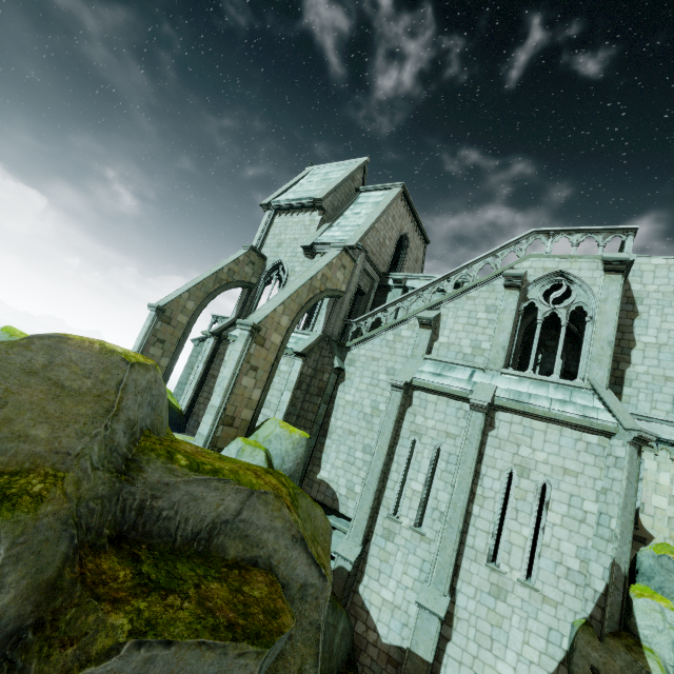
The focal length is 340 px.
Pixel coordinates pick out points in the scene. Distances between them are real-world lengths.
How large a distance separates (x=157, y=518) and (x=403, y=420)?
10011 mm

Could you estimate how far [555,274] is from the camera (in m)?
13.7

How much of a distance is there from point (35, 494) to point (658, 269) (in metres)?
20.6

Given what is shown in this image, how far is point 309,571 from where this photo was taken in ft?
20.4

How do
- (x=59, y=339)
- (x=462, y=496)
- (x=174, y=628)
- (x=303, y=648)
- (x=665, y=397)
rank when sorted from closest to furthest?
(x=174, y=628) → (x=59, y=339) → (x=303, y=648) → (x=462, y=496) → (x=665, y=397)

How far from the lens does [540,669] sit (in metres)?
9.20

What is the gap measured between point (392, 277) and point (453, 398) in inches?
378

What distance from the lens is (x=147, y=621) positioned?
12.5ft

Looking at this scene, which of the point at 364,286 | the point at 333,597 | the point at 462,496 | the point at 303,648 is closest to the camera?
the point at 303,648

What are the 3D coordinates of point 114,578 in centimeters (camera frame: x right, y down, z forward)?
(-279, 303, 423)

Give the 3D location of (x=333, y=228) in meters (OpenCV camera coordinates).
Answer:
(-0.23, -6.71, 20.73)

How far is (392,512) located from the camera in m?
12.6

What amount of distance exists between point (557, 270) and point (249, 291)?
16.6 metres

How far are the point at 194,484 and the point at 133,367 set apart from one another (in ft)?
7.29

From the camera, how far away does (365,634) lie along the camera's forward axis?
37.0 feet

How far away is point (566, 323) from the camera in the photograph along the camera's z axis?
1292 centimetres

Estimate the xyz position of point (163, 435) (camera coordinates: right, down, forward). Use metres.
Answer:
(-3.77, 2.14, 7.34)

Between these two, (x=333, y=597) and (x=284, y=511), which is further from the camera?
(x=333, y=597)

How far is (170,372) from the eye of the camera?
17.9 m

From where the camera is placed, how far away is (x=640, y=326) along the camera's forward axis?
1390 centimetres

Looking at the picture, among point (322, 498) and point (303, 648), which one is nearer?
point (303, 648)

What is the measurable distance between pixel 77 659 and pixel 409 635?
10860 mm

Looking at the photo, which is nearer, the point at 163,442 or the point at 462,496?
the point at 163,442
